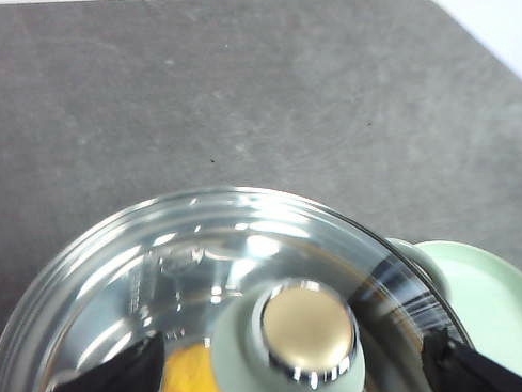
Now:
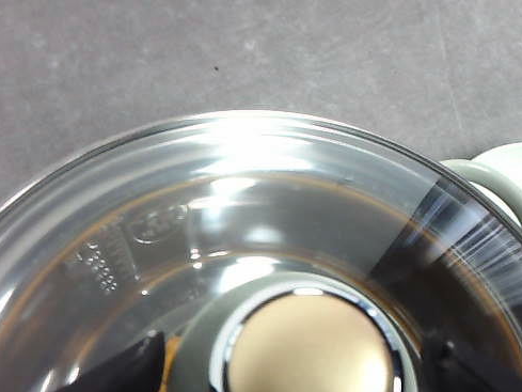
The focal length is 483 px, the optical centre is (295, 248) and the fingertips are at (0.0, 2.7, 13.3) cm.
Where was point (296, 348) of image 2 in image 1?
[300, 314]
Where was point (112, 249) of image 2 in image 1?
[147, 276]
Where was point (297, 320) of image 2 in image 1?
[300, 301]
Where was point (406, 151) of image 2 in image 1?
[362, 227]
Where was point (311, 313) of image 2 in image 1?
[308, 299]
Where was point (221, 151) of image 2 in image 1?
[236, 215]
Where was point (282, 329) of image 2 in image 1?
[292, 304]
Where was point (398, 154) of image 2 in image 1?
[356, 229]
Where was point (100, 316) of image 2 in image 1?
[134, 323]
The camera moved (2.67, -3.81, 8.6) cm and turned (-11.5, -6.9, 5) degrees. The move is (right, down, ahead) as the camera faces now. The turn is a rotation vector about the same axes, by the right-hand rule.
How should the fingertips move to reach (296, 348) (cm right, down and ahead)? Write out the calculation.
Match in image 1: (300, 314)
Lens distortion: small
Without the rotation = (300, 314) rotated by (11.5, 6.9, -5) degrees = (360, 214)
Parallax in y = 214 - 348 = -134 px
Pixels from centre = 214 - 248 = -34 px
Depth = (focal length · move down - pixels from centre · move ahead) / parallax = (483 · (-3.81) - (-34) · 8.6) / (-134) = (-1840.23 - (-292.4)) / (-134) = -1547.83 / (-134) = 11.6 cm
Right of the camera = (x - centre x) · depth / focal length = (296 - 295) · 11.6 / 483 = 0.0 cm
Down from the camera = (y - centre y) · depth / focal length = (348 - 248) · 11.6 / 483 = 2.4 cm
From the fingertips = (right, down, depth) - fingertips = (0.0, 2.4, 11.6) - (0.0, 2.7, 13.3) = (0.0, -0.3, -1.7) cm
Is that point where the fingertips would close? yes
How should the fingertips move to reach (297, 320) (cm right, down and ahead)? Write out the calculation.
Match in image 1: (300, 301)
Lens distortion: small
Without the rotation = (300, 301) rotated by (11.5, 6.9, -5) degrees = (359, 201)
Parallax in y = 201 - 320 = -119 px
Pixels from centre = 201 - 248 = -47 px
Depth = (focal length · move down - pixels from centre · move ahead) / parallax = (483 · (-3.81) - (-47) · 8.6) / (-119) = (-1840.23 - (-404.2)) / (-119) = -1436.03 / (-119) = 12.1 cm
Right of the camera = (x - centre x) · depth / focal length = (297 - 295) · 12.1 / 483 = 0.1 cm
Down from the camera = (y - centre y) · depth / focal length = (320 - 248) · 12.1 / 483 = 1.8 cm
From the fingertips = (right, down, depth) - fingertips = (0.1, 1.8, 12.1) - (0.0, 2.7, 13.3) = (0.1, -0.9, -1.2) cm
Is that point where the fingertips would close? maybe
